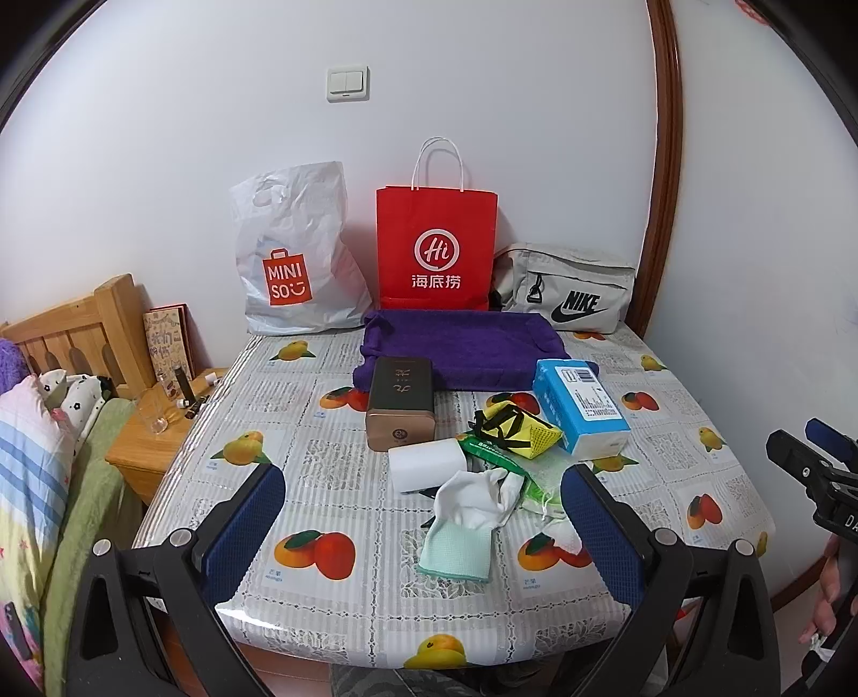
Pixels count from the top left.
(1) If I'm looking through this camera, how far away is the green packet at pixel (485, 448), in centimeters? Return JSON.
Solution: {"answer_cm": 37.8}
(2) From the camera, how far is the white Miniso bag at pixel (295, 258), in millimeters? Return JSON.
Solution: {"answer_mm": 505}
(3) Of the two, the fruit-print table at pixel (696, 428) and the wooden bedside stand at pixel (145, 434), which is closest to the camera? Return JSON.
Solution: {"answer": "fruit-print table"}
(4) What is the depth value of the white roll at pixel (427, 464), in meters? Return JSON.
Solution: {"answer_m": 0.337}
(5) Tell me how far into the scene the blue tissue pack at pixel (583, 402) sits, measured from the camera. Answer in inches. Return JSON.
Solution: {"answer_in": 15.6}
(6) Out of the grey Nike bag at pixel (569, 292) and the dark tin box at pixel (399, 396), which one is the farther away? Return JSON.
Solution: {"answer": "grey Nike bag"}
